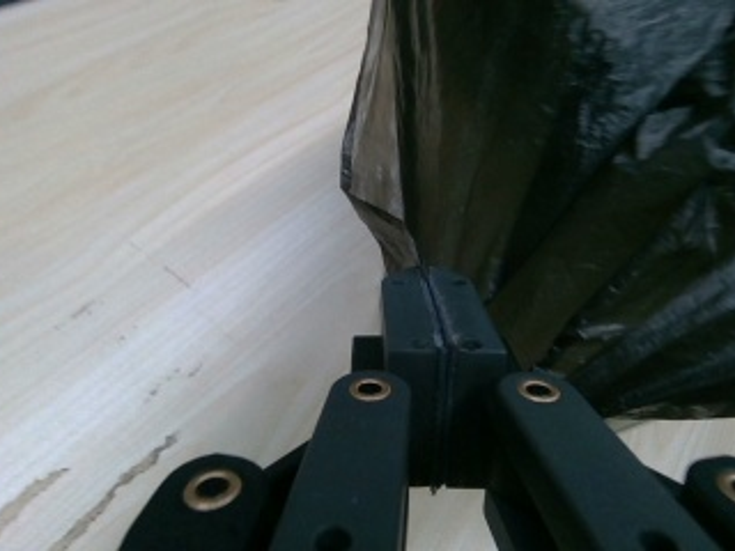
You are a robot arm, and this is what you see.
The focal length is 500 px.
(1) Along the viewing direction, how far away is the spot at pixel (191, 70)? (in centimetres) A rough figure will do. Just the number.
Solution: 38
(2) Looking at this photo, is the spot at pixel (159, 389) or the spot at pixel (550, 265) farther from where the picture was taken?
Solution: spot at pixel (159, 389)
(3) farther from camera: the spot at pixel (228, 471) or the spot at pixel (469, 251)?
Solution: spot at pixel (469, 251)
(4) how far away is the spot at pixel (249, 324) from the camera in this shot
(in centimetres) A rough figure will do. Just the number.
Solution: 26
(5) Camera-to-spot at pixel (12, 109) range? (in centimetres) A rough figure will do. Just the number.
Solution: 32
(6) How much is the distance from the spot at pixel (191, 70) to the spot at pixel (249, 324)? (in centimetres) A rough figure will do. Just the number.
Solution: 22
